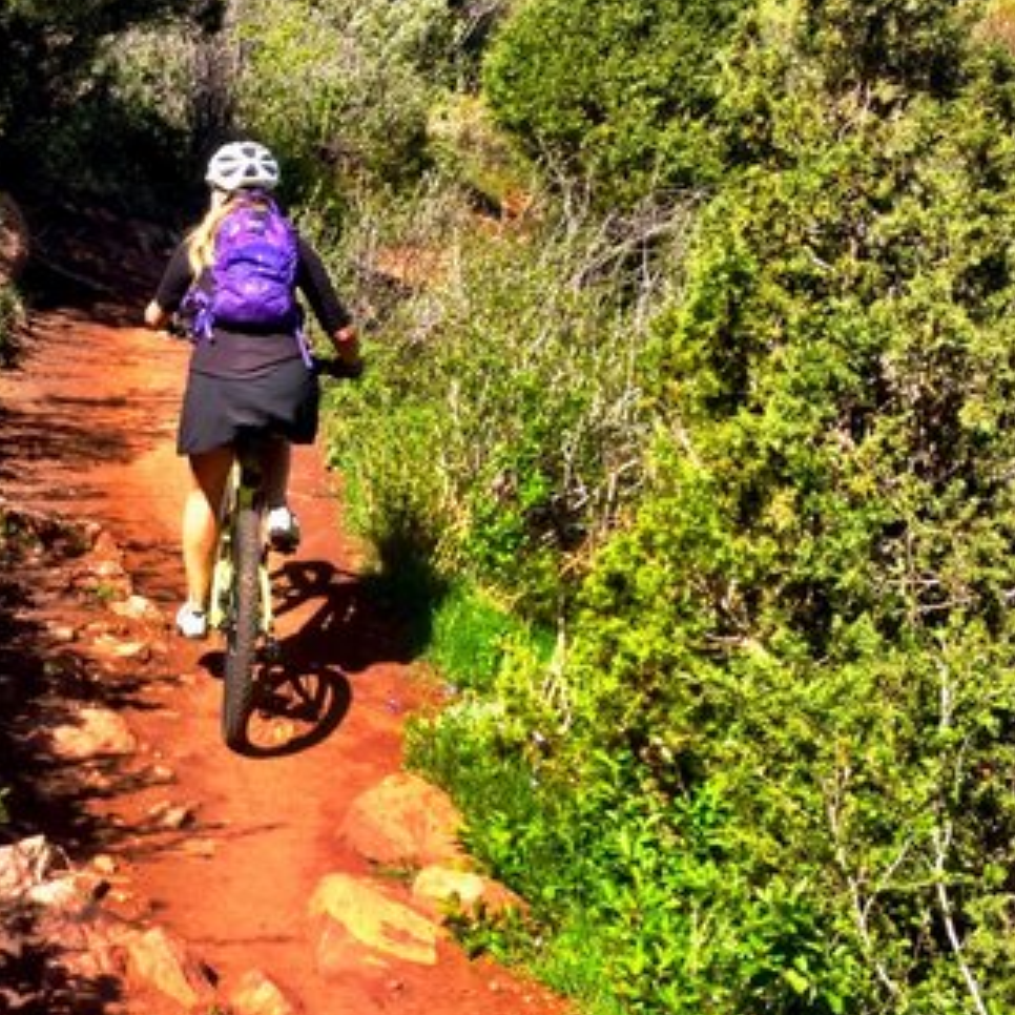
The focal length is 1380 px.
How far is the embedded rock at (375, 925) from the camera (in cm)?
406.6
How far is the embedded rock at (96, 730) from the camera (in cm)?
485.2
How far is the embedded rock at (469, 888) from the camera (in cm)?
422.3
